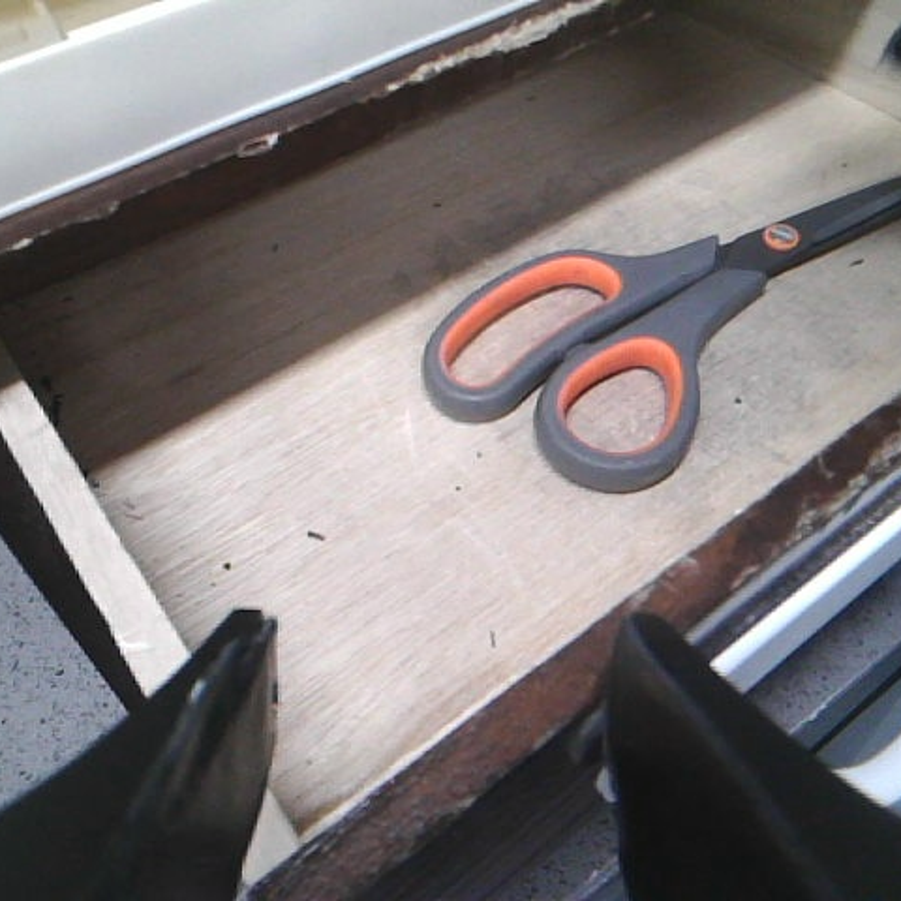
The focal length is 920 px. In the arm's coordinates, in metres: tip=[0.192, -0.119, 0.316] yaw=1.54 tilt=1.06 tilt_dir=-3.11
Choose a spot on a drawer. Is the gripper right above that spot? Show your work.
Drawer: pixel (312, 545)
Going straight down, the gripper lands at: (448, 727)
Gap right in the image ~ -0.040 m
Gap up in the image ~ 0.076 m
Image right, in the arm's axes = (cos(yaw), sin(yaw)) = (cos(1.54), sin(1.54)) = (0.031, 1.000)
Image up, in the arm's axes = (-sin(yaw), cos(yaw)) = (-1.000, 0.031)
Move = gap right * image right + gap up * image up = -0.040 * (0.031, 1.000) + 0.076 * (-1.000, 0.031) = (-0.077, -0.038) m
Target = tip + move = (0.192, -0.119) + (-0.077, -0.038) = (0.115, -0.157) m
Distance to move = sqrt((-0.077)**2 + (-0.038)**2) = 0.086 m
Lined up (within 0.02 m)? 0.086 >= 0.02, so no
